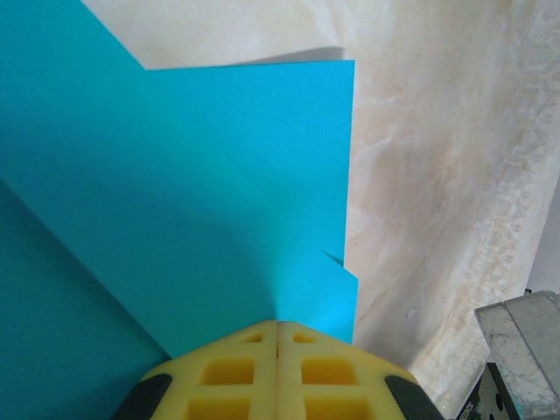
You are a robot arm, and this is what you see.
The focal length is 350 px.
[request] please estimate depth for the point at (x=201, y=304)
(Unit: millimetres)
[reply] 71 millimetres
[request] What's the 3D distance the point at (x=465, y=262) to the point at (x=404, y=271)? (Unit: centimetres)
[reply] 9.8 centimetres
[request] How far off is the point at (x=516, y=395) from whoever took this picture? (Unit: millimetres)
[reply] 85 millimetres
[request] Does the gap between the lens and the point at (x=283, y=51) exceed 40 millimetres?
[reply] Yes
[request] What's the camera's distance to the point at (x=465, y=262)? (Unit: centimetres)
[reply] 22.3 centimetres
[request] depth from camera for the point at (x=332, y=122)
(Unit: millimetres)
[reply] 86 millimetres
